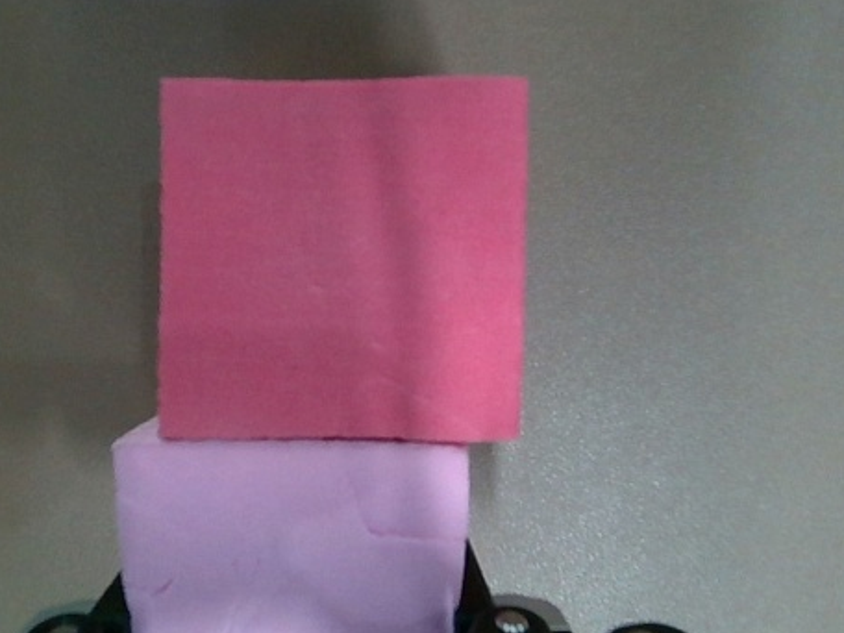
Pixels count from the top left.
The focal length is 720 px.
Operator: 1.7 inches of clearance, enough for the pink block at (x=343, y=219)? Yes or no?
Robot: No
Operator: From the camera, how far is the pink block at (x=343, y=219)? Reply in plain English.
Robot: 4.5 inches from the camera.
